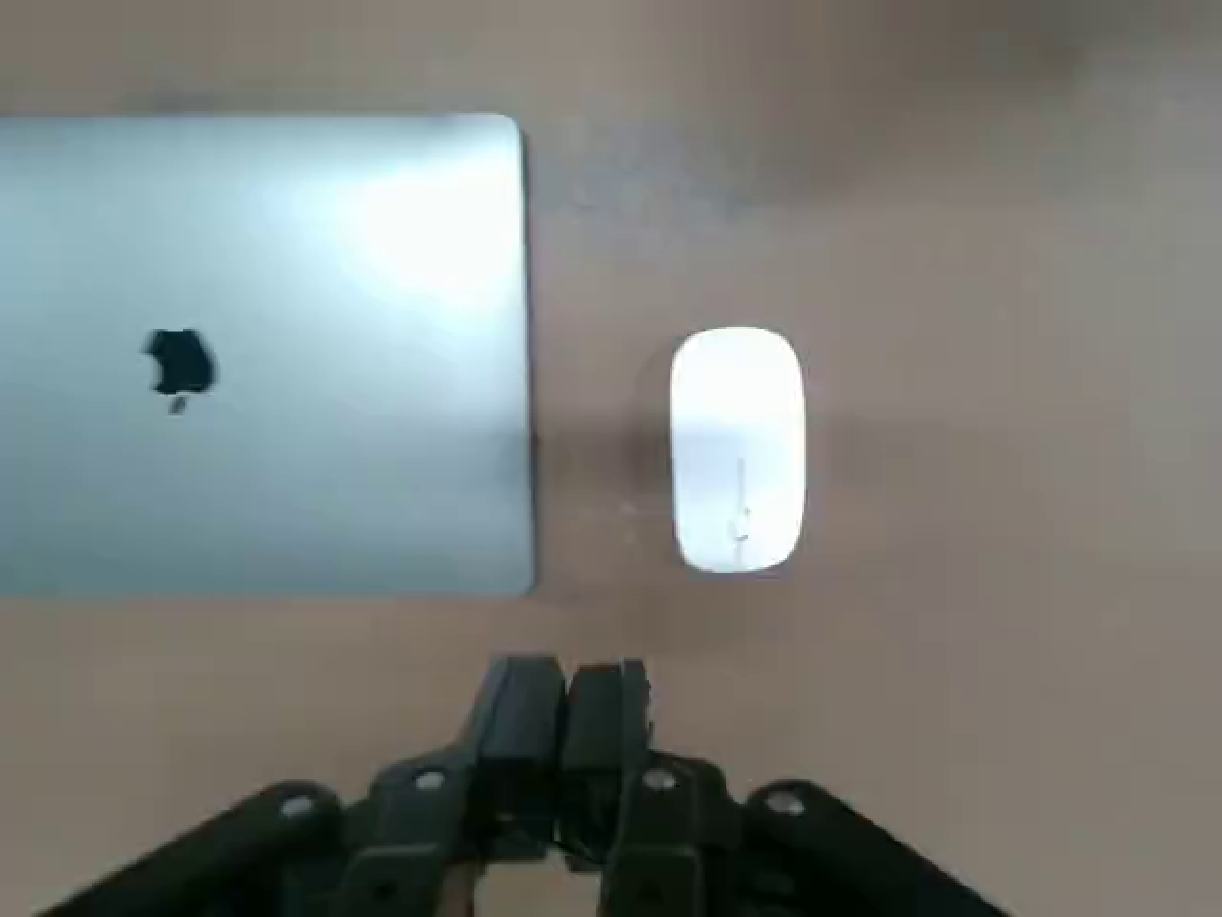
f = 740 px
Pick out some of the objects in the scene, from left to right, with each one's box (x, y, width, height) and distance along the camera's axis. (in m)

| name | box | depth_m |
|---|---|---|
| silver laptop | [0, 115, 533, 481] | 0.325 |
| white computer mouse | [670, 327, 136, 246] | 0.328 |

